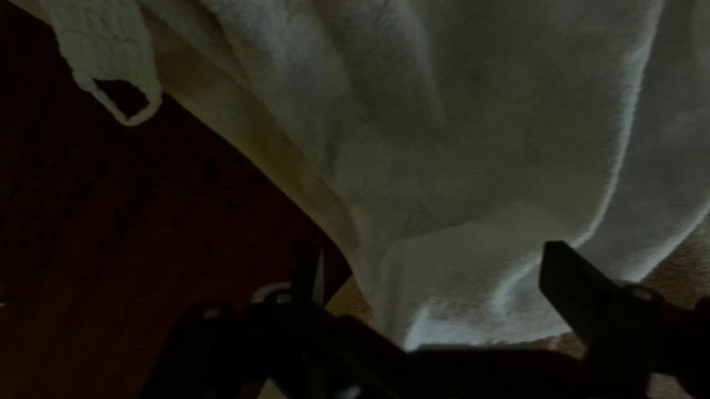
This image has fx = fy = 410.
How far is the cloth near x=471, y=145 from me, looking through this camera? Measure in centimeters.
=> 23.7
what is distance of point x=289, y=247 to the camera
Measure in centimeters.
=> 27.5
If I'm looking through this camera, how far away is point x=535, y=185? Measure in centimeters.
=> 23.3
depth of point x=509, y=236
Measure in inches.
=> 9.1
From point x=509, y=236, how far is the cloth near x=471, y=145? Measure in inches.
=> 2.2
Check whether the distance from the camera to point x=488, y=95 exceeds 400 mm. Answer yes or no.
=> No
